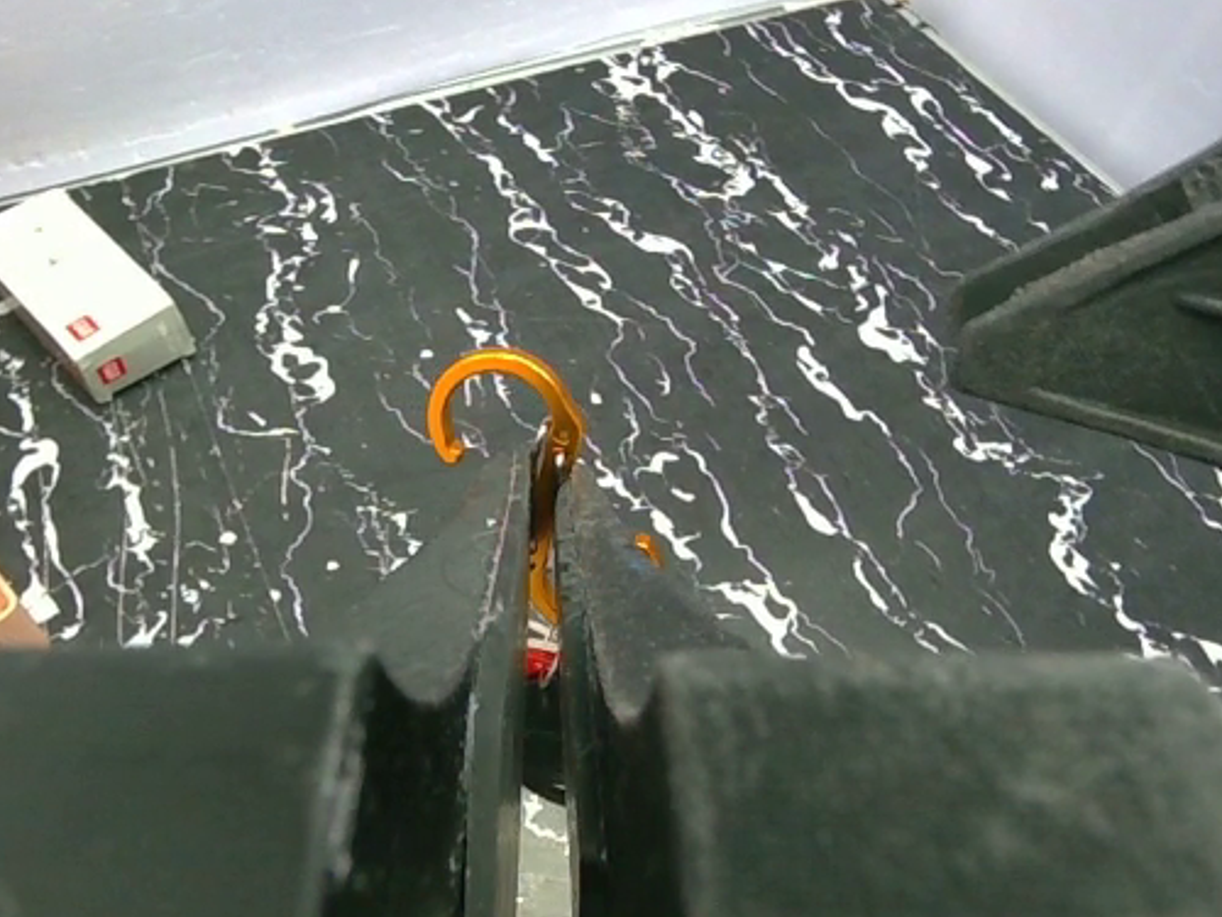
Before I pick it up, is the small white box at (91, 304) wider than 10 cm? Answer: nope
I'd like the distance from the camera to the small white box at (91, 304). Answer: The camera is 45.4 cm from the small white box at (91, 304).
